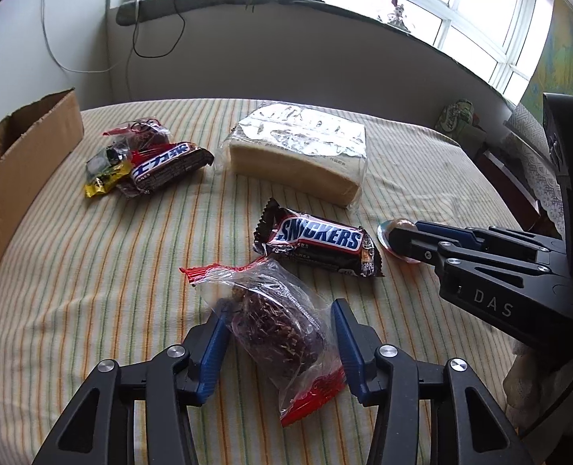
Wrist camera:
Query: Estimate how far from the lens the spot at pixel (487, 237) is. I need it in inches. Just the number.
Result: 5.0
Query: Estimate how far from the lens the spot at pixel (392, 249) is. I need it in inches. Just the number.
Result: 5.9
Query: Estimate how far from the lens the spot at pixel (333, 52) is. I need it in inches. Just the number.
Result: 21.6
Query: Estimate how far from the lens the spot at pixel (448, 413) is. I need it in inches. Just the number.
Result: 1.8
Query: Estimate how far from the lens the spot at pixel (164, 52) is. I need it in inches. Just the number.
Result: 18.7
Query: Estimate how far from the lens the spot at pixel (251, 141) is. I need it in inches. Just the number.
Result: 6.9
